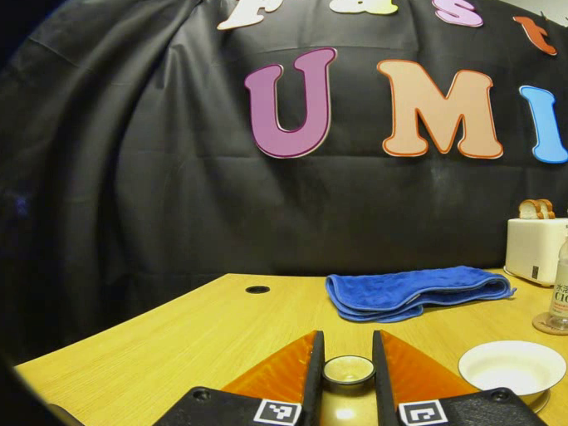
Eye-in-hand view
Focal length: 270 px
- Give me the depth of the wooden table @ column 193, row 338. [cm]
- 31.1 cm.
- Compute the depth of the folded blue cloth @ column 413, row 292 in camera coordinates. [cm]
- 37.5 cm.
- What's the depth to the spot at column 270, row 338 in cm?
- 32.1 cm.
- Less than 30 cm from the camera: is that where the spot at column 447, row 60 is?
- No.
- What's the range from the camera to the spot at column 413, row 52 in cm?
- 56.4 cm.
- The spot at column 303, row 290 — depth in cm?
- 56.2 cm.
